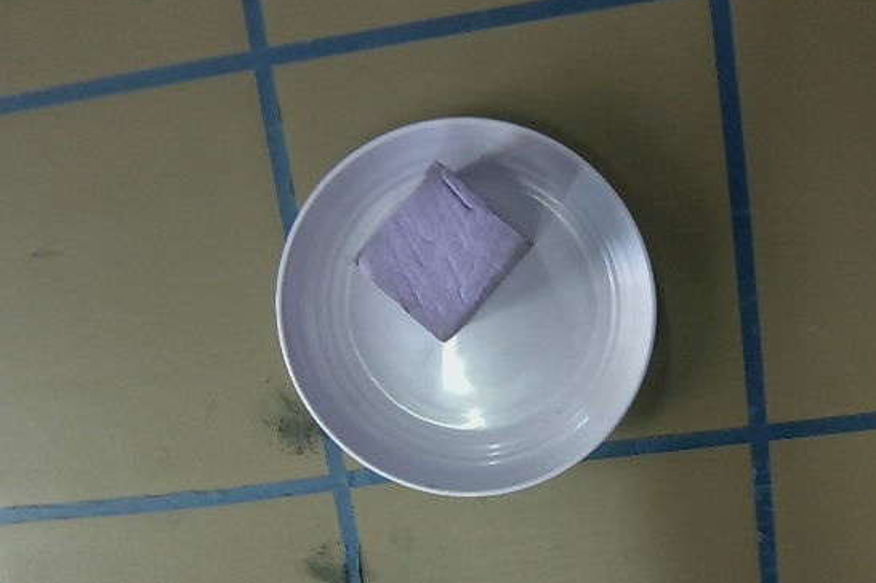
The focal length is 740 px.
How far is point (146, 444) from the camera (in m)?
0.44
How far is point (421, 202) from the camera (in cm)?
34.9
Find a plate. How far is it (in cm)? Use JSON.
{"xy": [489, 410], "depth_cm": 41.7}
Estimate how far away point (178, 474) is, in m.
0.44
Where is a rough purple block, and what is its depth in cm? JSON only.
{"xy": [446, 250], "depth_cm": 35.0}
